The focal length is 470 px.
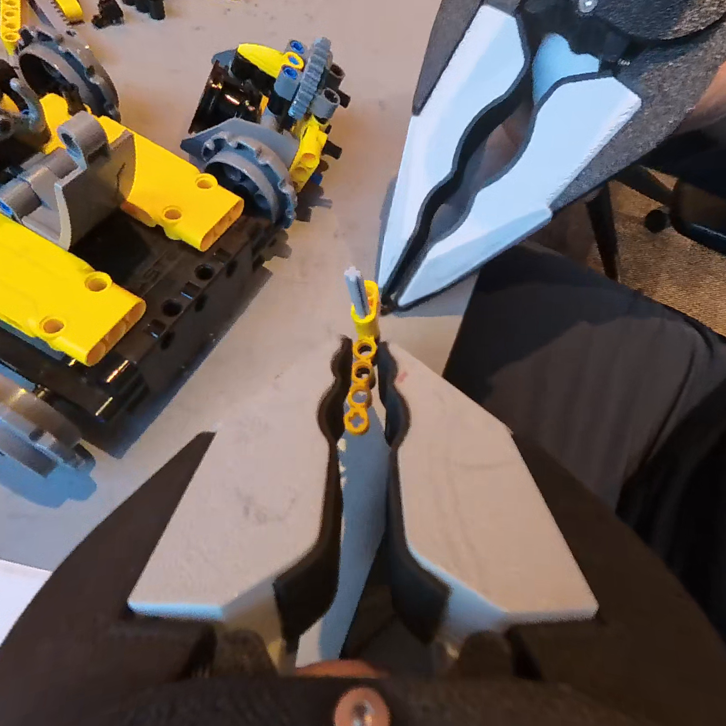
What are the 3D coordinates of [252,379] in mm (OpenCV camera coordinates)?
(-40, 6, 171)

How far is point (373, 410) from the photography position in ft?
0.567

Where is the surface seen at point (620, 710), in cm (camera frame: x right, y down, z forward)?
(2.9, 4.0, 5.2)

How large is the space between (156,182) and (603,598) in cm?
15.9

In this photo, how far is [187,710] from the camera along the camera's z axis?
49mm

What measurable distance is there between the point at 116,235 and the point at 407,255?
0.100 meters

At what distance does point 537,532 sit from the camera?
73 millimetres

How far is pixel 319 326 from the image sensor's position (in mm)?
186

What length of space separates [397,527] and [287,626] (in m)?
0.022

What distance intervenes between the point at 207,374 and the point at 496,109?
139 mm

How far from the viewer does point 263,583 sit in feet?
0.215

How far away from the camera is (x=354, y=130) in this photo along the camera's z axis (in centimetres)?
24.0

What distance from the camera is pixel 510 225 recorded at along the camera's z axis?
0.556 ft

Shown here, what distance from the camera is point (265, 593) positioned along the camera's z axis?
2.55 inches

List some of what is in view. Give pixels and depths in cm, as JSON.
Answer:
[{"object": "grey axle", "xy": [355, 288], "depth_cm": 13.2}, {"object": "small yellow beam", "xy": [360, 389], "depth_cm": 14.0}]
